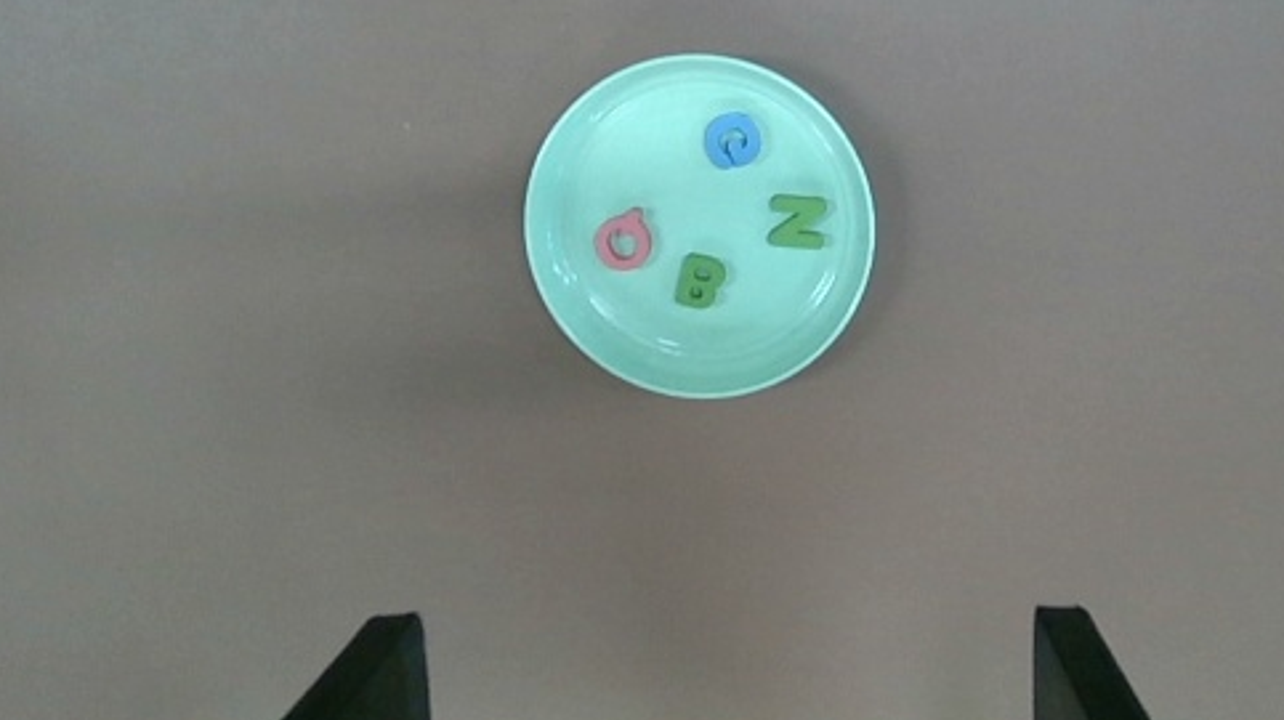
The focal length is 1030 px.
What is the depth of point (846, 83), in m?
0.584
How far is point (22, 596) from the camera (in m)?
0.683
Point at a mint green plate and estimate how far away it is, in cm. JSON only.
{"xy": [700, 208], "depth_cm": 60.1}
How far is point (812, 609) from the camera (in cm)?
66.0
